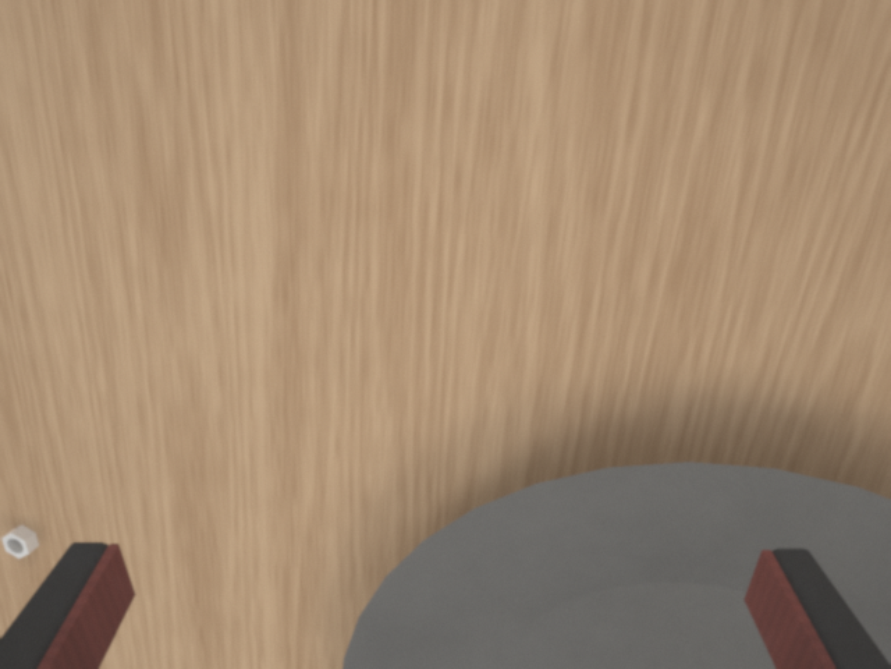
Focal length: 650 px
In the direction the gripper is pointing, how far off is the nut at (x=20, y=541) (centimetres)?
I'd say 10.1 cm.
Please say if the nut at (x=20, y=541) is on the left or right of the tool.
That's left.
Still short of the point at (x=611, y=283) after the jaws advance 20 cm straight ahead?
Nope
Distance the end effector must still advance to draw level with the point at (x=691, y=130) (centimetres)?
8.6 cm forward.
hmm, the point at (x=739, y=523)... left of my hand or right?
It's right for the point at (x=739, y=523).
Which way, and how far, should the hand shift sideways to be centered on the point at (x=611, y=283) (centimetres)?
For the point at (x=611, y=283): 4.2 cm to the right.
